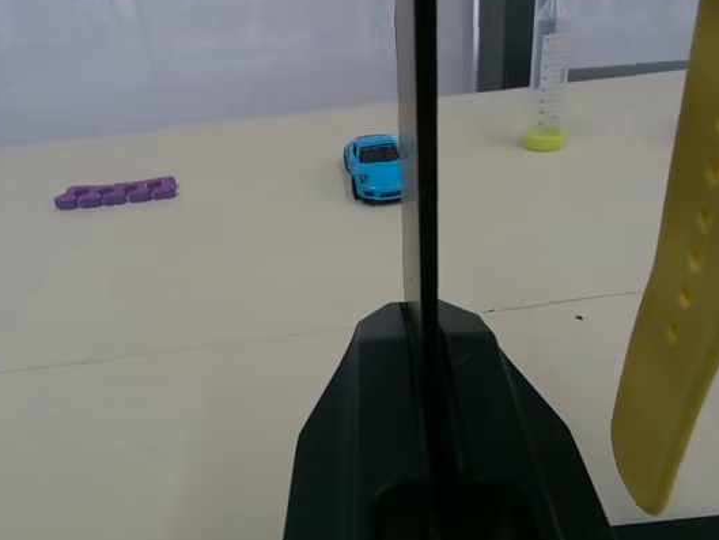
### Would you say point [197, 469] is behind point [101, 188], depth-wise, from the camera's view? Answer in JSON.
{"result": false}

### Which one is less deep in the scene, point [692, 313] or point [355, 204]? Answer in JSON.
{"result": "point [692, 313]"}

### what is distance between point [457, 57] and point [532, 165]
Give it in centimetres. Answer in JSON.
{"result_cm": 46.2}

